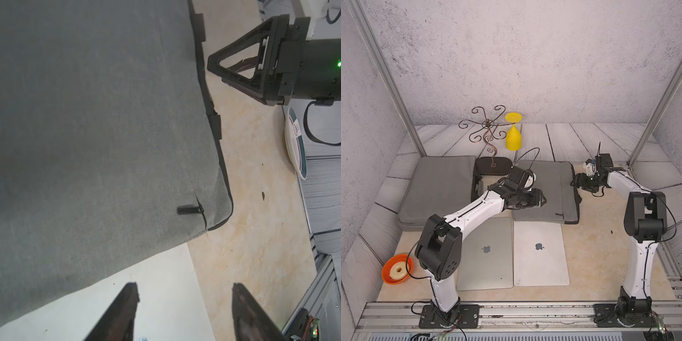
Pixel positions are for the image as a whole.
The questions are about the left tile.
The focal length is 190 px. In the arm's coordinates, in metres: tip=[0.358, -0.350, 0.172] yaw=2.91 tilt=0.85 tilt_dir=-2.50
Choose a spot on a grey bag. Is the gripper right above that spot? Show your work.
Grey bag: at (47, 132)
Spot straight below the gripper: (111, 247)
Gap right in the image ~ -0.057 m
Gap up in the image ~ 0.090 m
Image right, in the arm's axes = (cos(yaw), sin(yaw)) = (cos(2.91), sin(2.91)) = (-0.973, 0.230)
Image up, in the arm's axes = (-sin(yaw), cos(yaw)) = (-0.230, -0.973)
Move = gap right * image right + gap up * image up = -0.057 * (-0.973, 0.230) + 0.090 * (-0.230, -0.973) = (0.035, -0.101) m
Target = tip + move = (0.358, -0.350) + (0.035, -0.101) = (0.393, -0.451) m
Length of the move = sqrt(0.035**2 + (-0.101)**2) = 0.107 m
Lined up (within 0.02 m)? 0.107 >= 0.02, so no
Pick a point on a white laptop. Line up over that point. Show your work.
White laptop: at (91, 312)
Spot straight below the gripper: (111, 247)
Gap right in the image ~ -0.004 m
Gap up in the image ~ -0.069 m
Image right, in the arm's axes = (cos(yaw), sin(yaw)) = (cos(2.91), sin(2.91)) = (-0.973, 0.230)
Image up, in the arm's axes = (-sin(yaw), cos(yaw)) = (-0.230, -0.973)
Move = gap right * image right + gap up * image up = -0.004 * (-0.973, 0.230) + (-0.069) * (-0.230, -0.973) = (0.020, 0.066) m
Target = tip + move = (0.358, -0.350) + (0.020, 0.066) = (0.378, -0.284) m
Length of the move = sqrt(0.020**2 + 0.066**2) = 0.069 m
Lined up before the move (within 0.02 m)? 0.069 >= 0.02, so no
